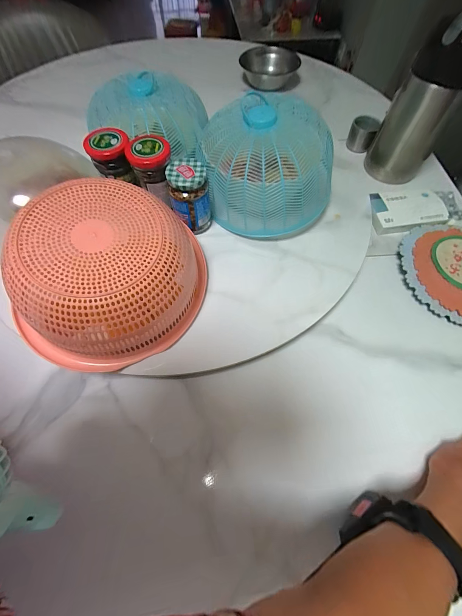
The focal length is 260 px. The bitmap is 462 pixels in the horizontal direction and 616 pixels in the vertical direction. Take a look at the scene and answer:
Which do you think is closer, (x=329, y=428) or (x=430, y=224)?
(x=329, y=428)

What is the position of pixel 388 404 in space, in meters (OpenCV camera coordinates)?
(0.219, 0.134, 0.356)

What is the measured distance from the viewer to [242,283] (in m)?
0.40

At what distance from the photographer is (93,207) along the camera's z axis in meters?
0.29

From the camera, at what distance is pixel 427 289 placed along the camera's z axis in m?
0.41

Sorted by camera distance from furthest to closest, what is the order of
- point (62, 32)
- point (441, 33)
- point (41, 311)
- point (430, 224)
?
point (62, 32) > point (430, 224) > point (441, 33) > point (41, 311)

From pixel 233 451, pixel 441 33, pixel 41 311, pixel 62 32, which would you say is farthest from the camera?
pixel 62 32

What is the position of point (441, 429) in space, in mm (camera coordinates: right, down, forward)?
(280, 162, 340)

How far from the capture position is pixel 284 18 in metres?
1.56

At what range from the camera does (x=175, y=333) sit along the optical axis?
0.35 metres

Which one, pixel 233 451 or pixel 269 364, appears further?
pixel 269 364

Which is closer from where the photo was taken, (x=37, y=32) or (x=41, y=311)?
(x=41, y=311)

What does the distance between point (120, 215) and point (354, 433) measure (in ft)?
1.32

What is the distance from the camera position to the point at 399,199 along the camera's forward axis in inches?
19.42

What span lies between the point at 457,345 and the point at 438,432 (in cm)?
13.9

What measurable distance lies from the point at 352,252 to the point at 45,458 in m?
0.53

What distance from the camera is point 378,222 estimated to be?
18.77 inches

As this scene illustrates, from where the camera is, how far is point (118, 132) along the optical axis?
379 millimetres

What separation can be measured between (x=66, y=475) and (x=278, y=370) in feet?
0.98

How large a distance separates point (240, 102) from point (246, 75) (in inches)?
18.33

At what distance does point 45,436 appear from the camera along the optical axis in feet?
1.09

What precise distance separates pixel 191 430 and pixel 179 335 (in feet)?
0.42

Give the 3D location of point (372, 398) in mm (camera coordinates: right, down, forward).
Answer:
(199, 128, 359)
